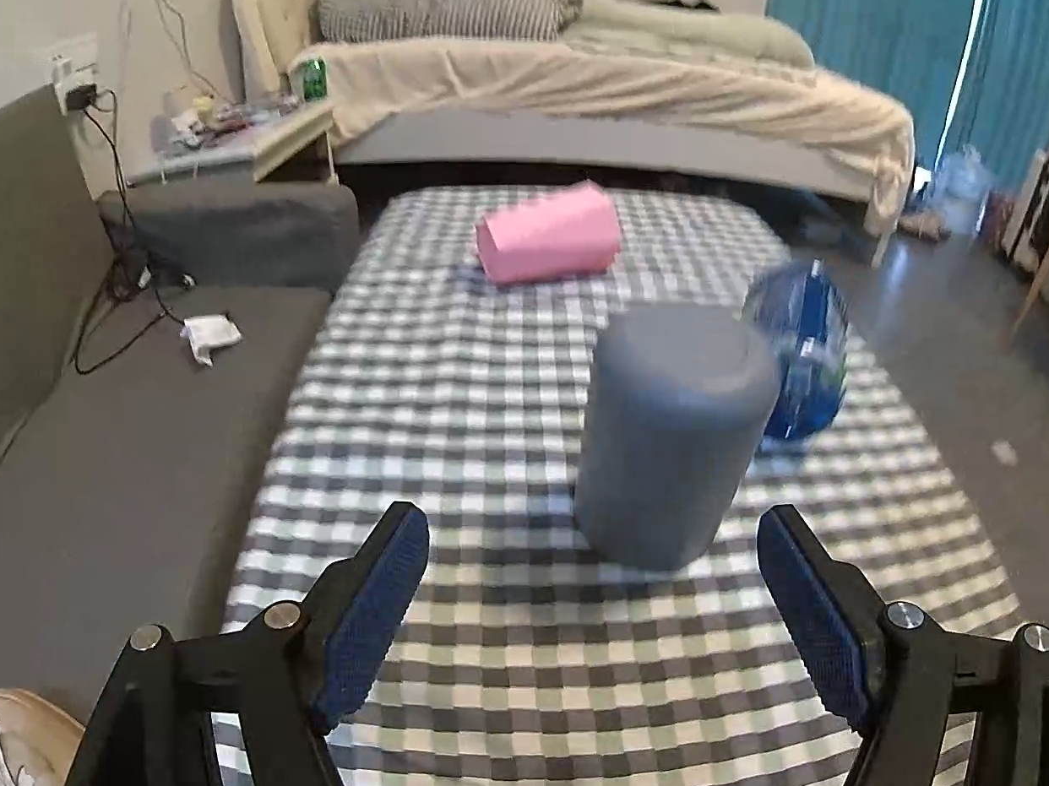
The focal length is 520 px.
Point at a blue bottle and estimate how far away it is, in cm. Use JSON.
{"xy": [796, 304], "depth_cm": 27.8}
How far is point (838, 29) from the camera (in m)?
2.357
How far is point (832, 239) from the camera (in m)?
1.775
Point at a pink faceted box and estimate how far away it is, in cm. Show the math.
Location: (557, 235)
Endpoints: (480, 263), (618, 218)
Size in the image = √((618 - 480)² + (263 - 218)²) = 145 px
Actual size ≈ 10.7 cm
Depth = focal length · actual size / size in the image = 520 · 10.7 / 145 = 38.4 cm
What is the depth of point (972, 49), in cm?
228.1
